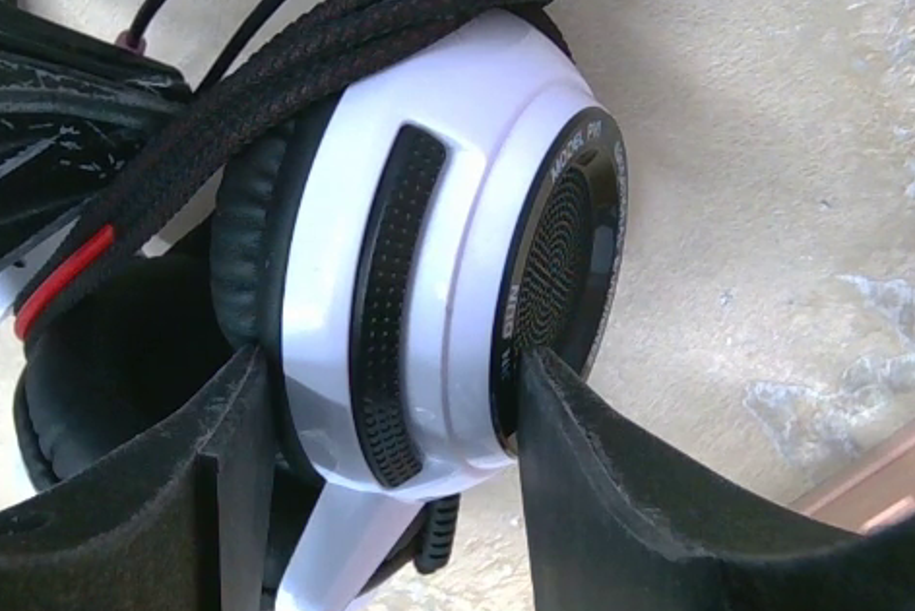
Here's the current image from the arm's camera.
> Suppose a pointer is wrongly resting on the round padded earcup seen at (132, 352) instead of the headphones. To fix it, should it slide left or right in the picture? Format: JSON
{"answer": "right"}
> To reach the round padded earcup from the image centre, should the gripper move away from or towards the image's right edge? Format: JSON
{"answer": "away from"}
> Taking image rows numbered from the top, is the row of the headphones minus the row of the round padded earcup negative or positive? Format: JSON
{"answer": "negative"}
